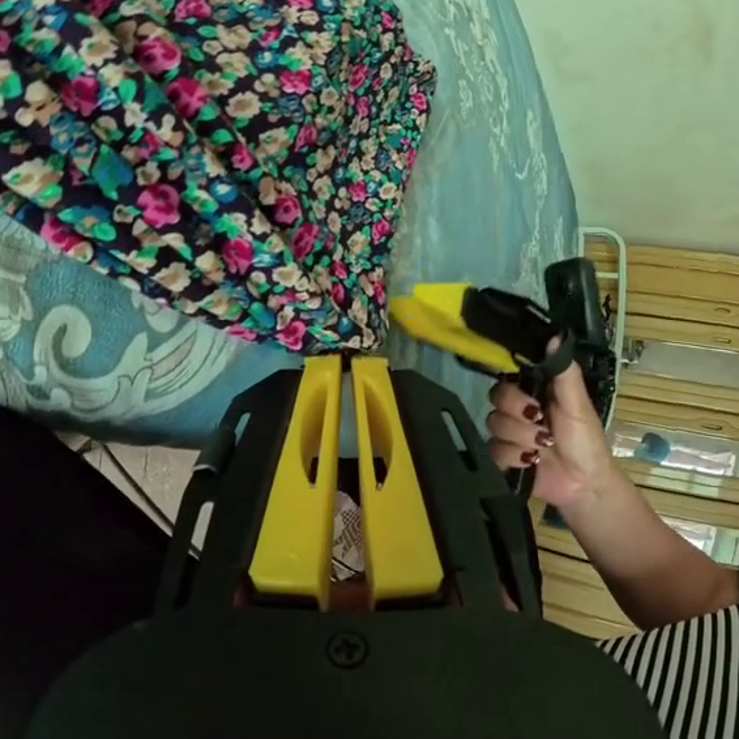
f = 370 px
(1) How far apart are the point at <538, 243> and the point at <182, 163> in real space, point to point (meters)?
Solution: About 0.848 m
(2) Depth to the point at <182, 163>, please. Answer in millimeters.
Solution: About 109 mm
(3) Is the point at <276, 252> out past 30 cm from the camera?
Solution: No
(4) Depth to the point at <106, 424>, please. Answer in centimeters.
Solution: About 13.8 cm
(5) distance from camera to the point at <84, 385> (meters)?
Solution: About 0.123 m
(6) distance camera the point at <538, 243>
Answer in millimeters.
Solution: About 784 mm
